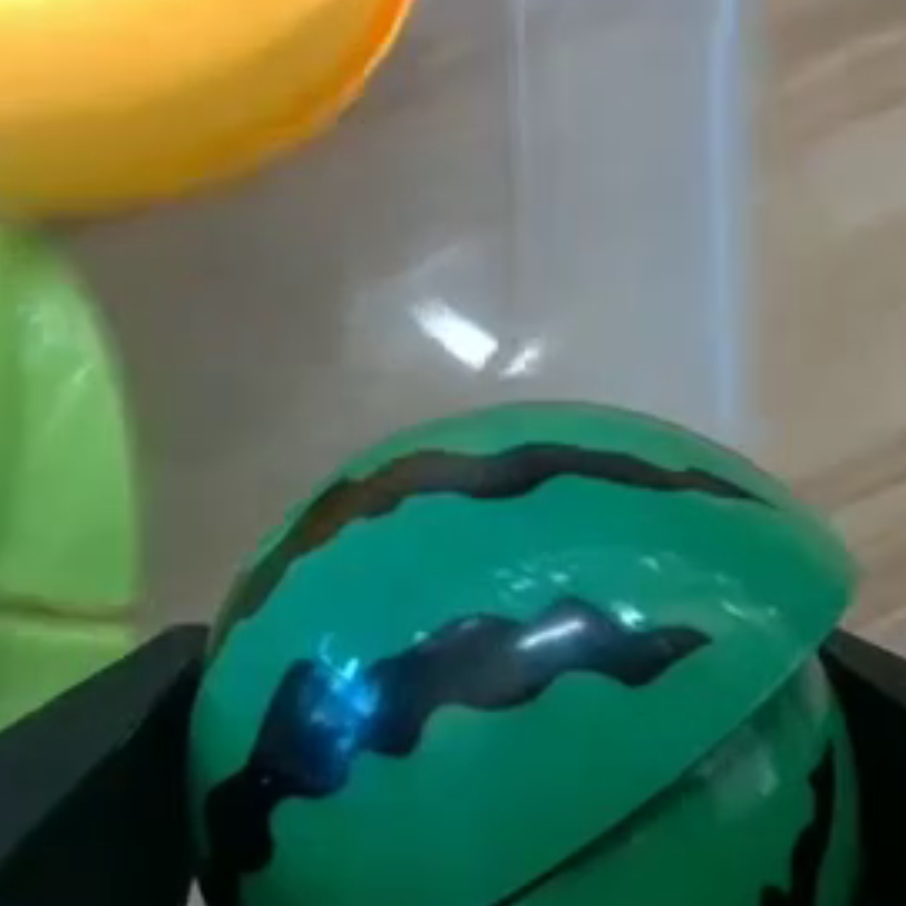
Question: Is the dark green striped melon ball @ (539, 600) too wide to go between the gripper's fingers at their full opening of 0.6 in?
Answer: yep

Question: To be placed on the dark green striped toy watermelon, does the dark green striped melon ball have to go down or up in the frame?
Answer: down

